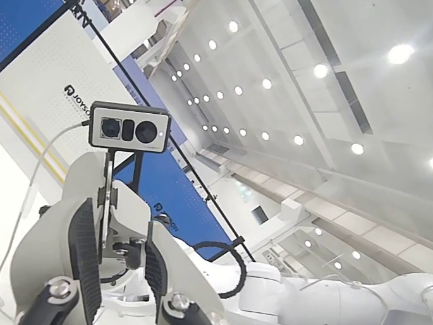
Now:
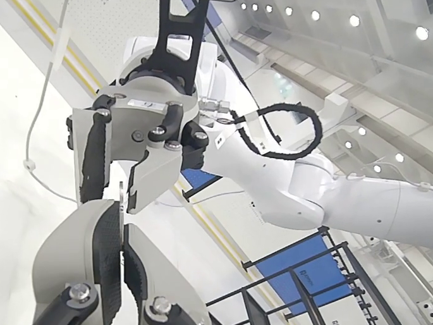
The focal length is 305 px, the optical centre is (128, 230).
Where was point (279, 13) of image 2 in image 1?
[235, 134]
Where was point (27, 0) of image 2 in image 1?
[21, 117]
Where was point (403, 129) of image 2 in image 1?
[354, 229]
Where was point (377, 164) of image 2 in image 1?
[337, 260]
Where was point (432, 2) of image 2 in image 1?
[363, 123]
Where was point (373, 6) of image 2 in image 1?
[313, 129]
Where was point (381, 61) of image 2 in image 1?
[326, 172]
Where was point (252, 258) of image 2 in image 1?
out of view
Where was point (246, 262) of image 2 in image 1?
out of view
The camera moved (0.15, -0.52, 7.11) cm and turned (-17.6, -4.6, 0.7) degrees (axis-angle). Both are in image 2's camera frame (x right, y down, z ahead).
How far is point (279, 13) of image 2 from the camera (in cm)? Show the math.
In image 1: (235, 134)
Lens distortion: too large to triangulate
Depth by eye: about 584.8 cm
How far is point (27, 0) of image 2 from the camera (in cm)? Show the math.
In image 1: (21, 117)
Lens distortion: too large to triangulate
Depth by eye: about 221.5 cm
